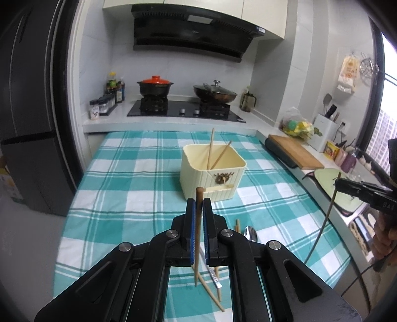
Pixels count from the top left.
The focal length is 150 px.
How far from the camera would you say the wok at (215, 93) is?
0.870 m
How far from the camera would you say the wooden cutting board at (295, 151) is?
0.655 m
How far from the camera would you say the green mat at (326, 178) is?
0.495 m
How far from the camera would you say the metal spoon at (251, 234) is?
0.330 m
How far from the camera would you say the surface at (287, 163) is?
0.632 m
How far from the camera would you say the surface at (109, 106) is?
0.797 m
